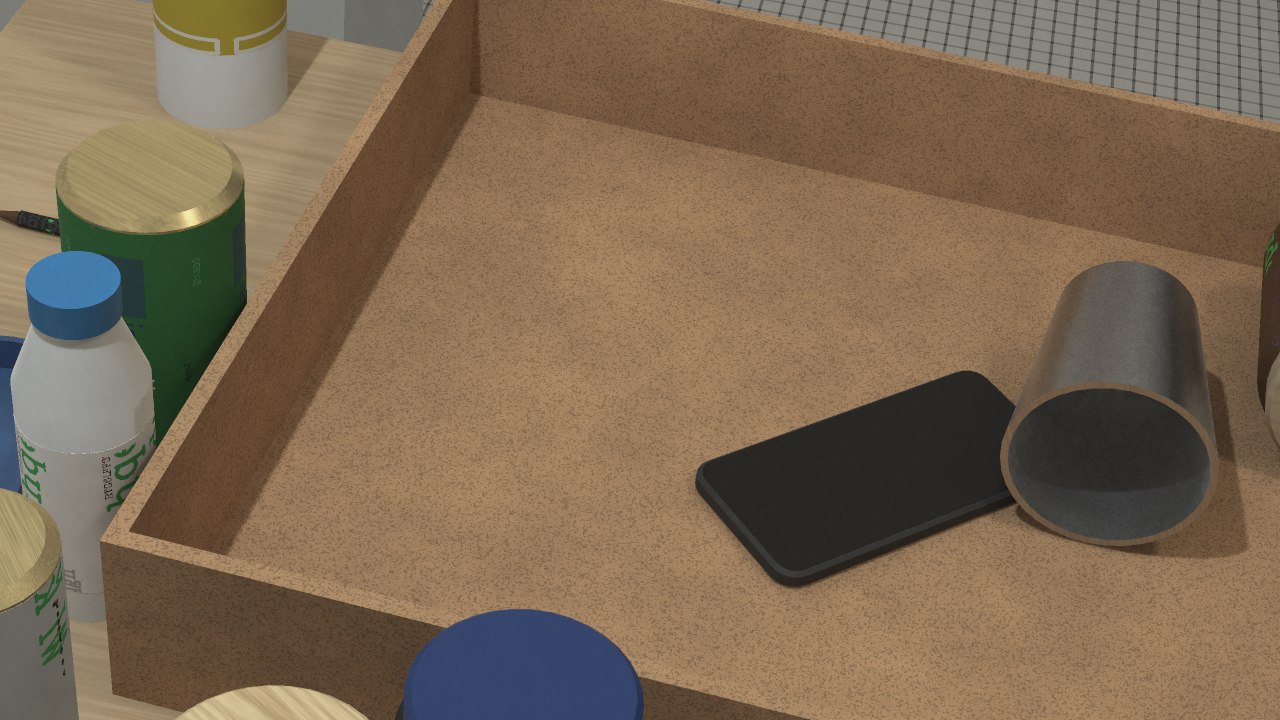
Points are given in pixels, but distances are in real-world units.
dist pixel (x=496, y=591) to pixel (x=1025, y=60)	184 cm.
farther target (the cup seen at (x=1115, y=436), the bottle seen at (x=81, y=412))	The cup.
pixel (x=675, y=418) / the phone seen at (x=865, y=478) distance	8 cm.
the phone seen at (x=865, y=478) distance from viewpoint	88 cm.
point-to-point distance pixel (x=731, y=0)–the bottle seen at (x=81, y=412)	192 cm.
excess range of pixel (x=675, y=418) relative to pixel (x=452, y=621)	19 cm.
